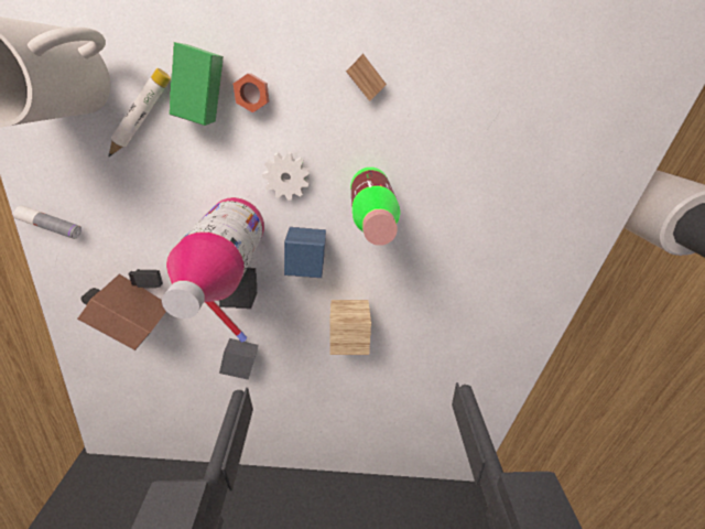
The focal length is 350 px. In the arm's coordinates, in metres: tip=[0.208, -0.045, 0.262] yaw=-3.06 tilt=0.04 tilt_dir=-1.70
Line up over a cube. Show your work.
Cube: at (304, 252)
Spot straight below the gripper: (345, 174)
Error right in the picture: about -0.052 m
Error up in the picture: about -0.081 m
Picture right, in the arm's axes = (cos(yaw), sin(yaw)) = (cos(-3.06), sin(-3.06)) = (-0.997, -0.082)
Picture up, in the arm's axes = (-sin(yaw), cos(yaw)) = (0.082, -0.997)
Move = error right * picture right + error up * picture up = -0.052 * (-0.997, -0.082) + (-0.081) * (0.082, -0.997) = (0.045, 0.085) m
Target = tip + move = (0.208, -0.045) + (0.045, 0.085) = (0.253, 0.040) m
Distance to move = sqrt(0.045^2 + 0.085^2) = 0.096 m
Lined up to begin with (within 0.02 m)? 0.096 >= 0.02, so no
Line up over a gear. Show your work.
Gear: at (290, 169)
Spot straight below the gripper: (345, 174)
Error right in the picture: about -0.064 m
Error up in the picture: about 0.010 m
Picture right, in the arm's axes = (cos(yaw), sin(yaw)) = (cos(-3.06), sin(-3.06)) = (-0.997, -0.082)
Picture up, in the arm's axes = (-sin(yaw), cos(yaw)) = (0.082, -0.997)
Move = error right * picture right + error up * picture up = -0.064 * (-0.997, -0.082) + 0.010 * (0.082, -0.997) = (0.065, -0.005) m
Target = tip + move = (0.208, -0.045) + (0.065, -0.005) = (0.273, -0.050) m
Distance to move = sqrt(0.065^2 + (-0.005)^2) = 0.065 m
Lined up to begin with (within 0.02 m)? 0.065 >= 0.02, so no
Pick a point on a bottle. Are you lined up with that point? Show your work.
Bottle: at (375, 205)
Spot straight below the gripper: (345, 174)
Error right in the picture: about 0.026 m
Error up in the picture: about 0.000 m
Picture right, in the arm's axes = (cos(yaw), sin(yaw)) = (cos(-3.06), sin(-3.06)) = (-0.997, -0.082)
Picture up, in the arm's axes = (-sin(yaw), cos(yaw)) = (0.082, -0.997)
Move = error right * picture right + error up * picture up = 0.026 * (-0.997, -0.082) + 0.000 * (0.082, -0.997) = (-0.026, -0.002) m
Target = tip + move = (0.208, -0.045) + (-0.026, -0.002) = (0.182, -0.047) m
Distance to move = sqrt((-0.026)^2 + (-0.002)^2) = 0.026 m
Lined up (within 0.02 m)? 0.026 >= 0.02, so no
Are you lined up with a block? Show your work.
Block: at (366, 77)
Spot straight below the gripper: (345, 174)
Error right in the picture: about 0.024 m
Error up in the picture: about 0.103 m
Picture right, in the arm's axes = (cos(yaw), sin(yaw)) = (cos(-3.06), sin(-3.06)) = (-0.997, -0.082)
Picture up, in the arm's axes = (-sin(yaw), cos(yaw)) = (0.082, -0.997)
Move = error right * picture right + error up * picture up = 0.024 * (-0.997, -0.082) + 0.103 * (0.082, -0.997) = (-0.015, -0.105) m
Target = tip + move = (0.208, -0.045) + (-0.015, -0.105) = (0.193, -0.150) m
Distance to move = sqrt((-0.015)^2 + (-0.105)^2) = 0.106 m
Lined up (within 0.02 m)? 0.106 >= 0.02, so no
